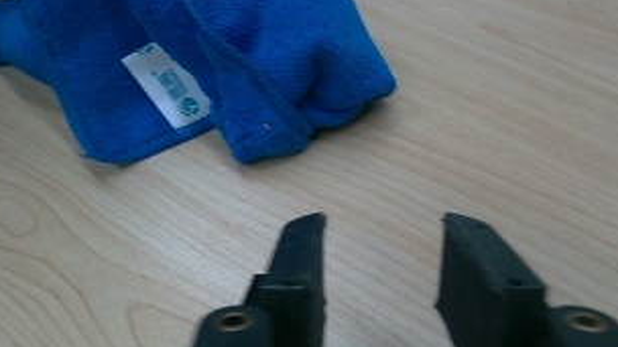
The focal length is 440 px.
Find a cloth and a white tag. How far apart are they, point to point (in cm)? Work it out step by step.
Cloth: at (265, 35), depth ≈ 17.1 cm
White tag: at (169, 84), depth ≈ 18.6 cm
Gap in the image plane ≈ 4.5 cm
Depth gap = 18.6 − 17.1 = 1.5 cm
Total distance = √(gap in the image plane² + depth gap²) = √(4.5² + 1.5²) = 4.7 cm
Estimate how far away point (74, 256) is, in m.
0.154
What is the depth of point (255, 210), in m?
0.167
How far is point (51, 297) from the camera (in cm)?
14.5
